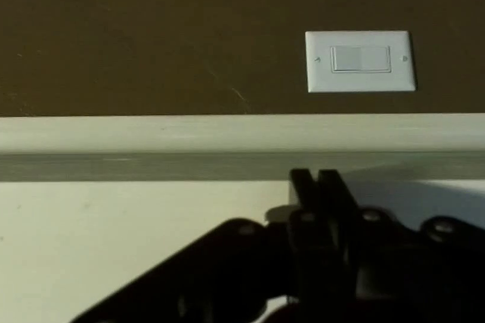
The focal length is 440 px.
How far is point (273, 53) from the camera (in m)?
0.51
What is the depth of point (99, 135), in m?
0.47
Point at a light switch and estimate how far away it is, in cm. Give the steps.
Position in the image: (358, 59)
Edges: (306, 61), (412, 60)
Size in pixels = √((412 − 306)² + (61 − 60)²) = 106 px
True size ≈ 12.3 cm
Depth = focal length × true size / size in pixels = 440 × 12.3 / 106 = 51.1 cm
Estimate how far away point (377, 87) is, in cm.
50.0
